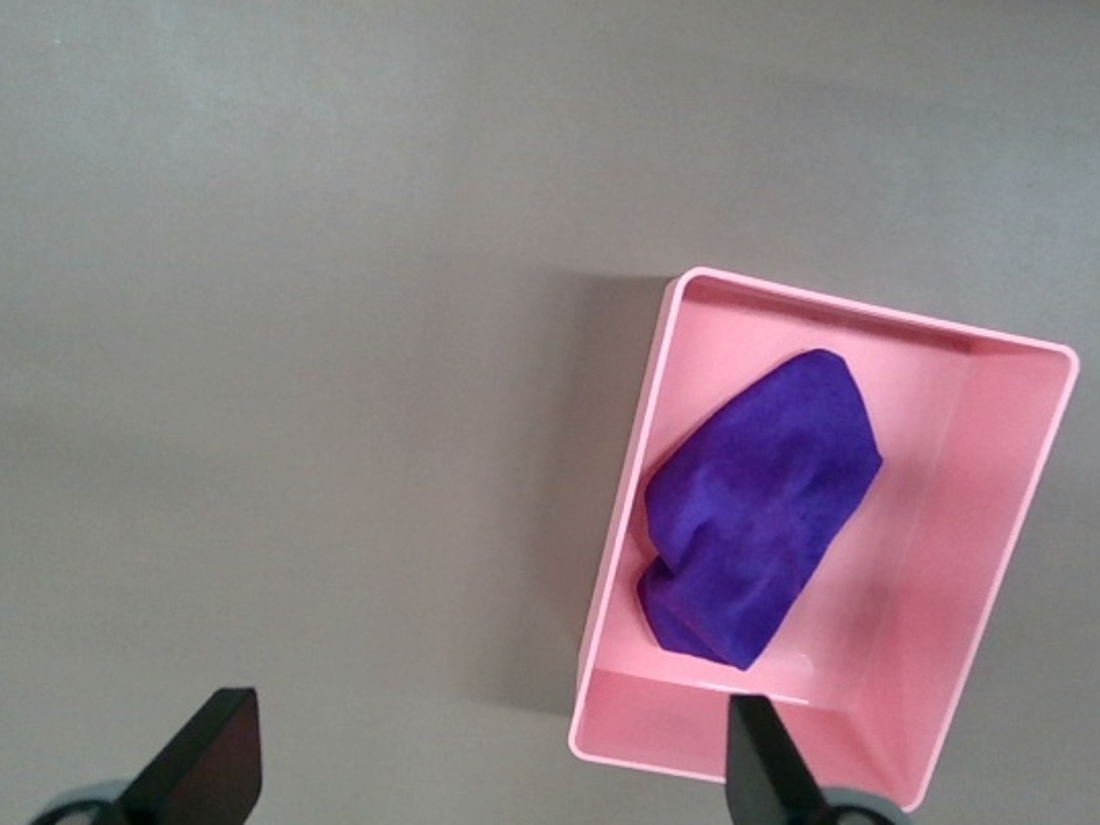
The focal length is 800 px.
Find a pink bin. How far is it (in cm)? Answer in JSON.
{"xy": [862, 670], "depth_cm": 61.2}
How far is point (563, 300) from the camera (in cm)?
54.7
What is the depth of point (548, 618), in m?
0.602
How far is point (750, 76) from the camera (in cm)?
51.5
